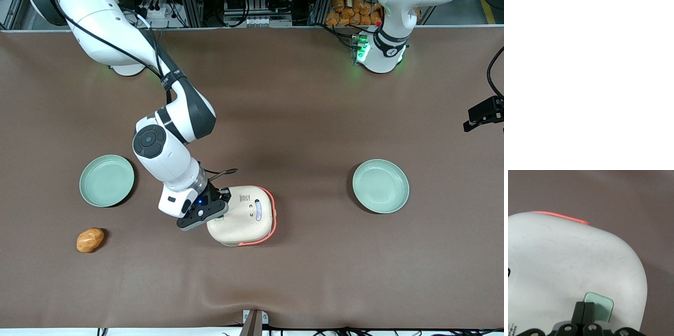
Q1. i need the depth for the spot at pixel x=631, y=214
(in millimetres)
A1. 359 millimeters

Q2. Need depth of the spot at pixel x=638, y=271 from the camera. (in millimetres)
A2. 180 millimeters

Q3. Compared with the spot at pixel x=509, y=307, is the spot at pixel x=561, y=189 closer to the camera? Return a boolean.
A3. false

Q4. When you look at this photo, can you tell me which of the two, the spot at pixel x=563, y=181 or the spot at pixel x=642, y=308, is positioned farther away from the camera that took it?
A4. the spot at pixel x=563, y=181

